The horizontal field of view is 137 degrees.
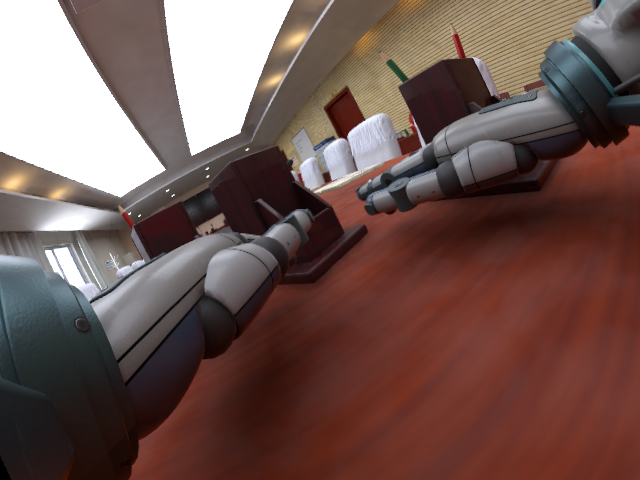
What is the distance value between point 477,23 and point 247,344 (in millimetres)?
3652

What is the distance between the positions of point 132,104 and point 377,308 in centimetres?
385.8

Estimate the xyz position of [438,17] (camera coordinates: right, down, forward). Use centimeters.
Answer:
(149.3, -280.3, 231.8)

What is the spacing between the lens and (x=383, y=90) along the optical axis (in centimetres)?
390.9

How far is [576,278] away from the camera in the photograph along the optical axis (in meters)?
0.08

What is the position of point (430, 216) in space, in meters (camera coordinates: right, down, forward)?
(0.105, -0.022, 0.241)

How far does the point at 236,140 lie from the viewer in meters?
7.22

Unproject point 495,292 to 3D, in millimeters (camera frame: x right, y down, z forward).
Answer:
(82, 24, 105)

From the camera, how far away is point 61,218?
334.9cm

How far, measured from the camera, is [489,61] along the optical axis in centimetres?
220.0

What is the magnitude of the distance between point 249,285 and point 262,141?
8.68 metres

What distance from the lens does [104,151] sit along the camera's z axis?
3.05 meters

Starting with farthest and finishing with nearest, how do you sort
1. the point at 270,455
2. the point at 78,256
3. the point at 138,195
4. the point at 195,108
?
the point at 138,195 > the point at 78,256 > the point at 195,108 > the point at 270,455

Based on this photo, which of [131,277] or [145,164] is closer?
[131,277]

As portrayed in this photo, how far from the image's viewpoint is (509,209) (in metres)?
0.17

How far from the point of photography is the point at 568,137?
0.281 feet

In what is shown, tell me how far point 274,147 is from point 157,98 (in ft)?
12.41

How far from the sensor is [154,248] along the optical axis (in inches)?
10.19

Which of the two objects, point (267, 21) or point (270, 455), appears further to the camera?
point (267, 21)

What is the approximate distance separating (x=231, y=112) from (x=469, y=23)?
453.6 cm

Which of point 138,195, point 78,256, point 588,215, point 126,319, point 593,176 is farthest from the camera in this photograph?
point 138,195

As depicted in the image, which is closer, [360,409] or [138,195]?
[360,409]

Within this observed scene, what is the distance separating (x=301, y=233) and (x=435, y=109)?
0.626ft
